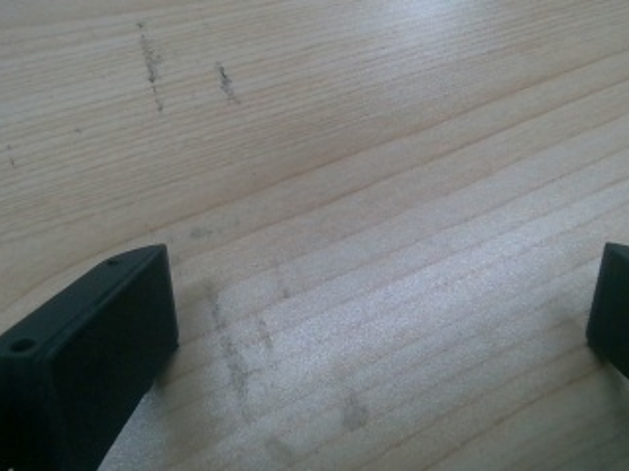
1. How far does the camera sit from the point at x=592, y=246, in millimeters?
The depth is 110 mm.
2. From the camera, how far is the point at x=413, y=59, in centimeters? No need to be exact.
14 cm.
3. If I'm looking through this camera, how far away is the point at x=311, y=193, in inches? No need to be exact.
5 in from the camera.
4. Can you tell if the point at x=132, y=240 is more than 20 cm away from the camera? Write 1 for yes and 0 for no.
0
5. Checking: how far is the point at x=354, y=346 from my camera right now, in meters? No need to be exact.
The point at x=354, y=346 sits about 0.10 m away.
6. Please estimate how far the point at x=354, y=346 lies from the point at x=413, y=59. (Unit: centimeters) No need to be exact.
roughly 10 cm
